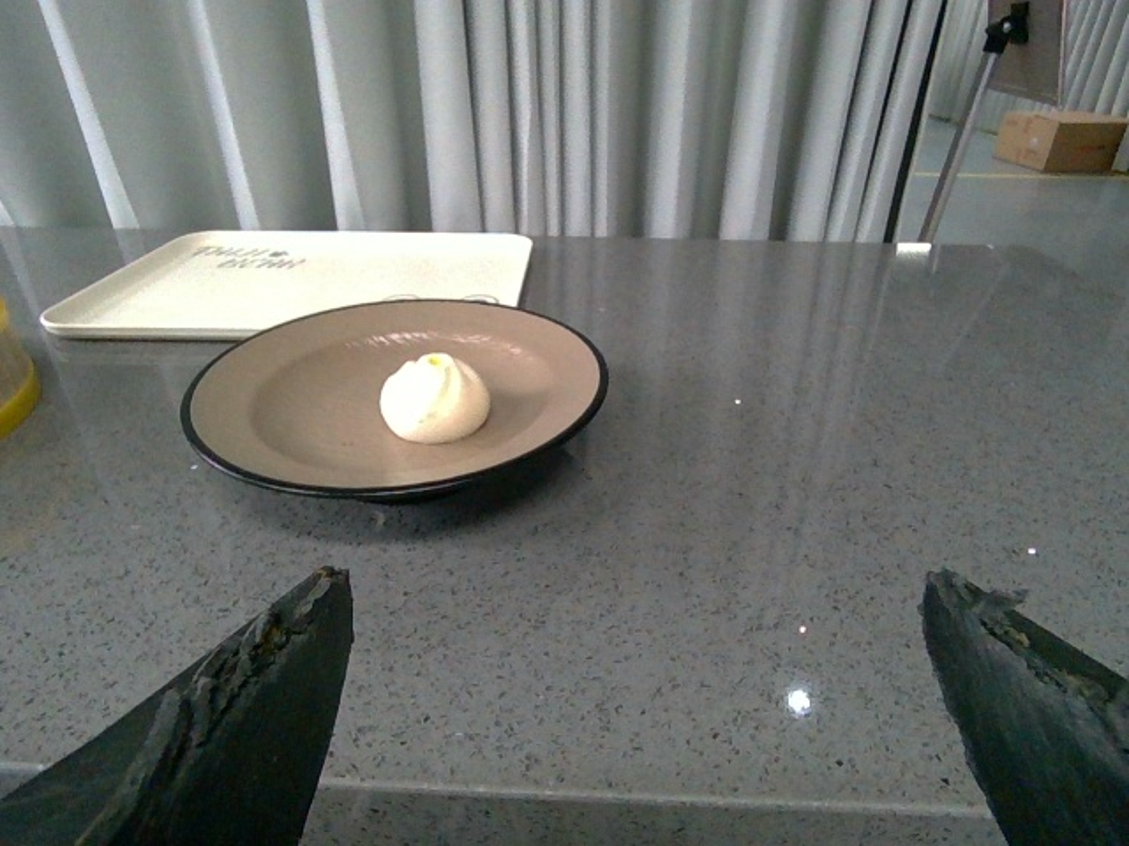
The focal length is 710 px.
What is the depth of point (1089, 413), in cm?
45.1
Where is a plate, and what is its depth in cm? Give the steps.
Position in the image: (279, 413)
Edge pixels: (182, 411), (606, 392)
Apparent size = √((606 − 182)² + (411 − 392)²) = 424 px
Physical size ≈ 21.3 cm
Depth = focal length × physical size / apparent size = 710 × 21.3 / 424 = 35.7 cm
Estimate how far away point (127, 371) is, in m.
0.50
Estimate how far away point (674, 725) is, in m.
0.25
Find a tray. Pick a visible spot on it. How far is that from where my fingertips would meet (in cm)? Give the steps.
Where the fingertips would meet: pixel (619, 589), depth ≈ 10.0 cm
Tray: pixel (209, 286), depth ≈ 63.8 cm
Ahead = object depth − fingertip depth = 63.8 − 10.0 = 53.8 cm
Right of the fingertips ≈ -33.3 cm
Down from the fingertips ≈ -15.6 cm
Distance = √(ahead² + right² + down²) = √(53.8² + (-33.3)² + (-15.6)²) = 65.2 cm
